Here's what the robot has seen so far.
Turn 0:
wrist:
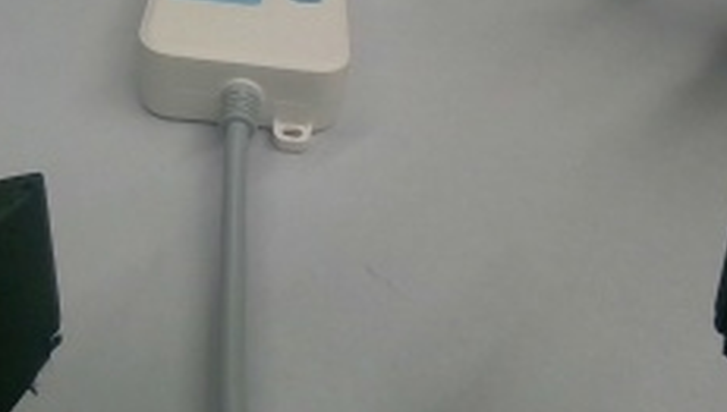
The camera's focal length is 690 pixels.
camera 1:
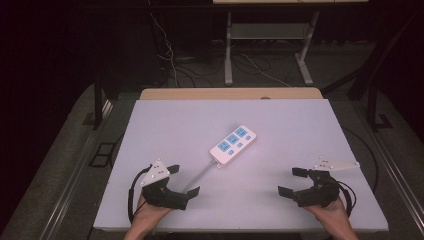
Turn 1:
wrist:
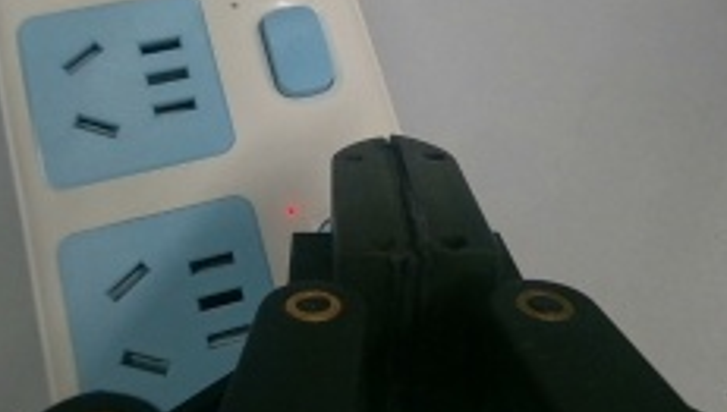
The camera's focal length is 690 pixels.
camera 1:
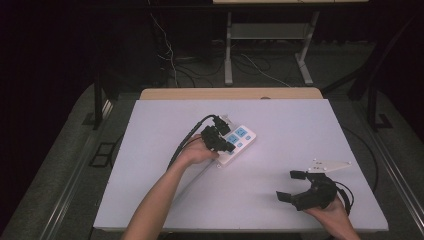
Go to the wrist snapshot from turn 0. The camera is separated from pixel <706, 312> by 22.5 centimeters.
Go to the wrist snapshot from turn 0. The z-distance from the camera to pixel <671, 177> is 26.7 centimeters.
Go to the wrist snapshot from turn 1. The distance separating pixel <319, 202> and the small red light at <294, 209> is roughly 0.5 centimeters.
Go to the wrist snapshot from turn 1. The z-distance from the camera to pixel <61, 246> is 11.5 centimeters.
